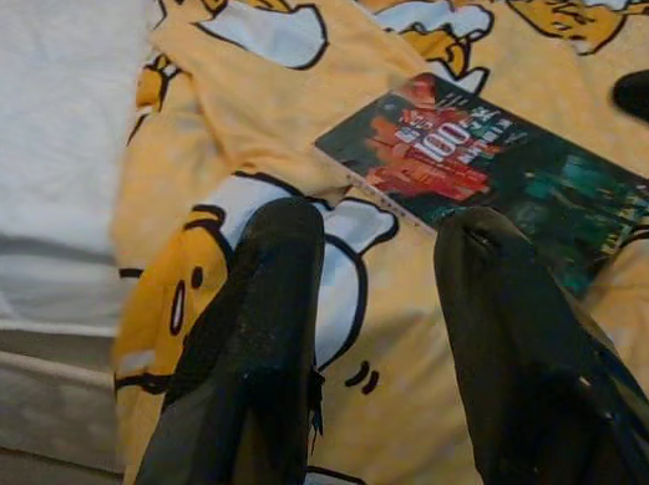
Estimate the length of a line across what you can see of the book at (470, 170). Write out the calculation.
Real size ≈ 19.9 cm
Endpoints: (354, 114), (619, 244)
Size in the image = √((619 − 354)² + (244 − 114)²) = 295 px
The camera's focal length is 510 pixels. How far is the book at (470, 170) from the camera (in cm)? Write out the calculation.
Distance from the camera = focal length × real size ÷ size in the image = 510 × 19.9 ÷ 295 = 34.4 cm
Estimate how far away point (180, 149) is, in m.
0.36
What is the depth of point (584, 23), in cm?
51.0
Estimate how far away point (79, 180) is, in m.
0.40
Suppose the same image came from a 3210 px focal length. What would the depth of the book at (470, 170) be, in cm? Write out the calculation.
Distance from the camera = focal length × real size ÷ size in the image = 3210 × 19.9 ÷ 295 = 216.5 cm
